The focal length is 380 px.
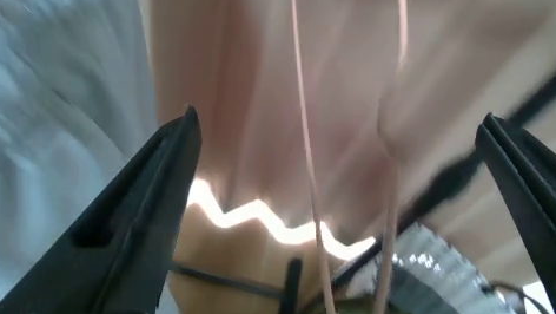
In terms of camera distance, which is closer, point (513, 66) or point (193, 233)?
point (513, 66)

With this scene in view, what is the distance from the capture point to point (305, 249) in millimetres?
1109

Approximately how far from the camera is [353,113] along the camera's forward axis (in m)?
0.814

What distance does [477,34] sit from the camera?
61.0 centimetres

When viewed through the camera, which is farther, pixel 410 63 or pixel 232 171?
pixel 232 171

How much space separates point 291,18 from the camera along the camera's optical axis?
0.639 metres

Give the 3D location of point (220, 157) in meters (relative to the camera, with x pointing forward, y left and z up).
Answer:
(1.017, 0.146, -0.001)

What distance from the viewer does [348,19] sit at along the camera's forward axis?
625 millimetres

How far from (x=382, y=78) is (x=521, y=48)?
0.248 metres

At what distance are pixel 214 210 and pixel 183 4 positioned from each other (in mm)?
606

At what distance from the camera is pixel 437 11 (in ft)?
1.898

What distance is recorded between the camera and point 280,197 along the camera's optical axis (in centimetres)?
112.7

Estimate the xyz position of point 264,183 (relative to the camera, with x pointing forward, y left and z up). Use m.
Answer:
(1.097, 0.035, -0.075)

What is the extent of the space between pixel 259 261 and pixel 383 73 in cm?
61.7

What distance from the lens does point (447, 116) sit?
783 mm

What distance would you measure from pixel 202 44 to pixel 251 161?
1.262ft

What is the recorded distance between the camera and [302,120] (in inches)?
33.67

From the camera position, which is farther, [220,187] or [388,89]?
[220,187]

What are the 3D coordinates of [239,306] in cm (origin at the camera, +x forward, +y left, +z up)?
(98.9, 9.4, -37.8)

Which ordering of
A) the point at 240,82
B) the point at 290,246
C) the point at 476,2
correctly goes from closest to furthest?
1. the point at 476,2
2. the point at 240,82
3. the point at 290,246

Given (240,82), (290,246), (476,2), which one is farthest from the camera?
(290,246)

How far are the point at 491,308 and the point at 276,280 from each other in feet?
1.763

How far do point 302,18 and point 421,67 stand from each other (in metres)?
0.241
